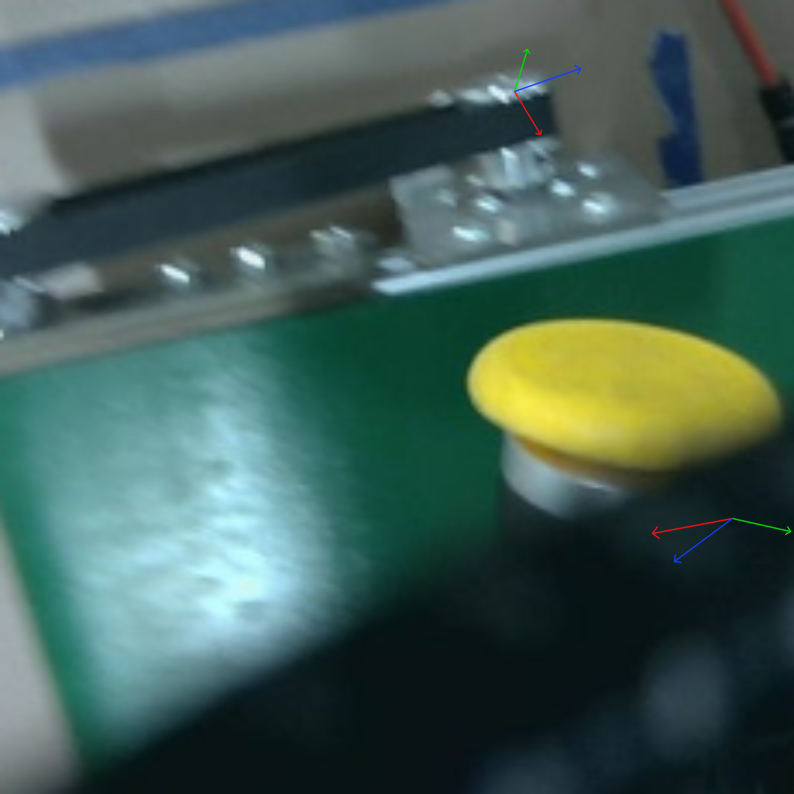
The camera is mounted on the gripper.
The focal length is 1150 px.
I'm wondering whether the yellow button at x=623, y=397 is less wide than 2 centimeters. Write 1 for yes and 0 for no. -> 0
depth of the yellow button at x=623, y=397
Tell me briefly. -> It's 16.6 centimeters away.
